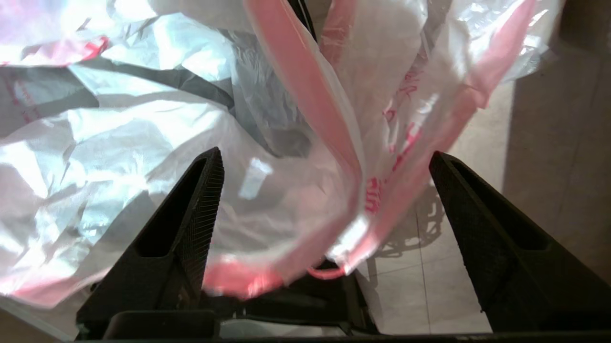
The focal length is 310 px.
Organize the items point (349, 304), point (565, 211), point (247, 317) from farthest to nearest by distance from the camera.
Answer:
point (565, 211)
point (349, 304)
point (247, 317)

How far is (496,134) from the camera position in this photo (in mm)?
518

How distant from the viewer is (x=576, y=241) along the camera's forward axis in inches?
27.25

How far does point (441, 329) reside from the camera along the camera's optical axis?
89.7 cm

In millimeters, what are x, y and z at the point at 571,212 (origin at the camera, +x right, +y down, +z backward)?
(553, 81, -633)

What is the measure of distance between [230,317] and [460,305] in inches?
28.16

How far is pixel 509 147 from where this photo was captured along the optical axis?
534 millimetres

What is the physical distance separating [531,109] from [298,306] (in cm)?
47.5

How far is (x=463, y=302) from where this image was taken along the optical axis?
82.9cm

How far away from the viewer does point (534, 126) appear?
0.508 m

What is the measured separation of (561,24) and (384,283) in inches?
24.16

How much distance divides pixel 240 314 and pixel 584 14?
1.877 ft

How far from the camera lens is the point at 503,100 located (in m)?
0.482

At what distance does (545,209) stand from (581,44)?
1.110 feet

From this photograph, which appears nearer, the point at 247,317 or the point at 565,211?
the point at 247,317

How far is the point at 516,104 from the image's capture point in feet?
1.590

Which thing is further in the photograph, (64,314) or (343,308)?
(64,314)

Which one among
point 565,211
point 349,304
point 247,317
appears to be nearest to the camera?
point 247,317

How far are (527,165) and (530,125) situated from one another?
8.6 centimetres

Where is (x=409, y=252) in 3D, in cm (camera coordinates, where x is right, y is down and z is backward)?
(23.7, 18.1, -70.3)

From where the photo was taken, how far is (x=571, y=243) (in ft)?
2.295

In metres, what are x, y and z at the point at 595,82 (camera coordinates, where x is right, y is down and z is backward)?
(0.443, -0.139, -0.465)

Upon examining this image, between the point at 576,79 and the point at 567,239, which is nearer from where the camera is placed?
the point at 576,79
